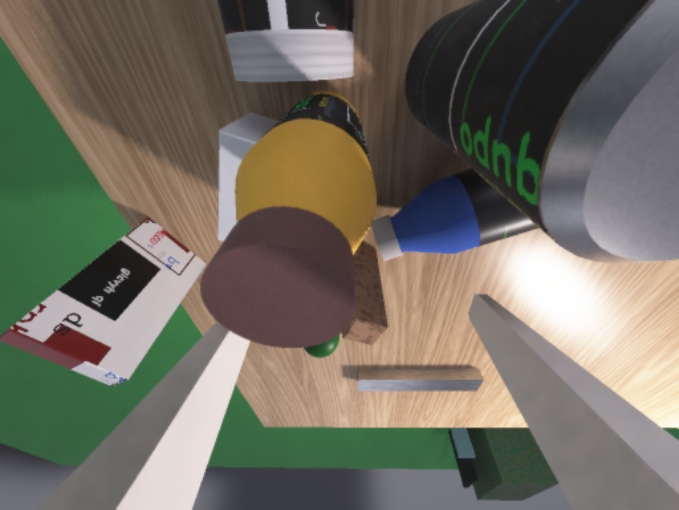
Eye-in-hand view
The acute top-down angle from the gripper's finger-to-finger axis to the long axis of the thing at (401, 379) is 3°.
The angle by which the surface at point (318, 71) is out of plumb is 61°.
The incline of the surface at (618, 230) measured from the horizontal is 0°.
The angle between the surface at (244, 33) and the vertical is 60°.
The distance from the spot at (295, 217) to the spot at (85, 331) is 16.8 centimeters.
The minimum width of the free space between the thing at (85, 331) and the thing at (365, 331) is 12.5 centimeters.
